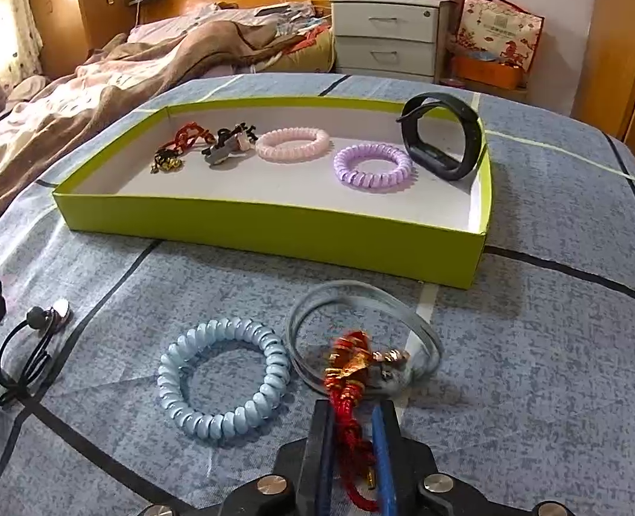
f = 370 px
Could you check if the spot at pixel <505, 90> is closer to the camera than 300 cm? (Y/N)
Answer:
Y
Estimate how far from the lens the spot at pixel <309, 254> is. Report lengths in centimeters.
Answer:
Roughly 17.8 cm.
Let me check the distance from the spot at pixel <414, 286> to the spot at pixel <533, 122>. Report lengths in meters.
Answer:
About 0.274 m, straight-line.
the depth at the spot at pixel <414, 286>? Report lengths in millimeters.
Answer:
The camera is 166 mm from the spot at pixel <414, 286>.
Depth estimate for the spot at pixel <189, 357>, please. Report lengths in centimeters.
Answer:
Around 14.6 cm.
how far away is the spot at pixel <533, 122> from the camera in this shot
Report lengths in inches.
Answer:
12.3 in from the camera.
